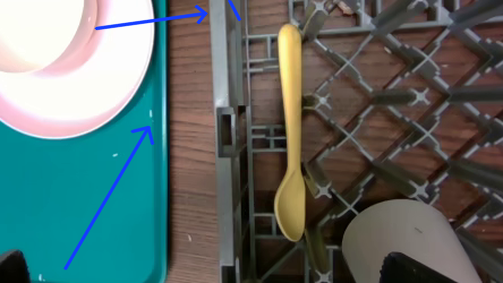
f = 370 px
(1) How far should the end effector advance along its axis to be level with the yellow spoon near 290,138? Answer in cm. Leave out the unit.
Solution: 16.5
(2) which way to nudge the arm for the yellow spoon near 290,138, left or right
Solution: right
